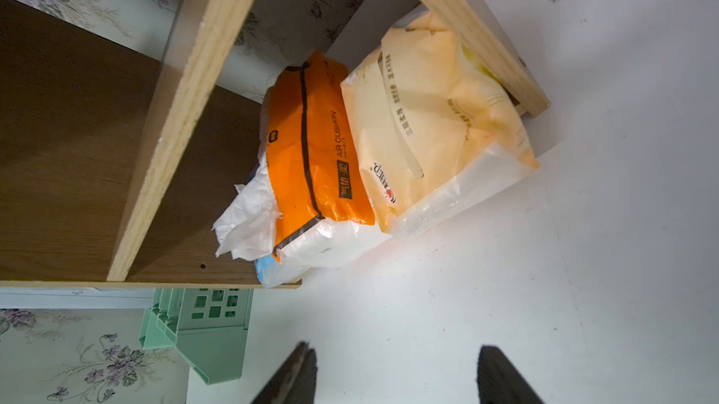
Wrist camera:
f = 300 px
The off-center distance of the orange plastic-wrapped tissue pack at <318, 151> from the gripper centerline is 1.9 inches to the left.
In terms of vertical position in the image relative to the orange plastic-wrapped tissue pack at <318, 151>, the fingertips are further down.
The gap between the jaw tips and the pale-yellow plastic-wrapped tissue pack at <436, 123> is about 4.1 inches.
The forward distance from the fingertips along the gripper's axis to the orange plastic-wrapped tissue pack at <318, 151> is 4.9 inches.
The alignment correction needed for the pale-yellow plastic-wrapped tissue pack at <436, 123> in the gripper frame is 0.9 inches to the right and 2.0 inches up.
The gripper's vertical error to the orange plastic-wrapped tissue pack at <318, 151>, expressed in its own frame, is 0.9 inches up.
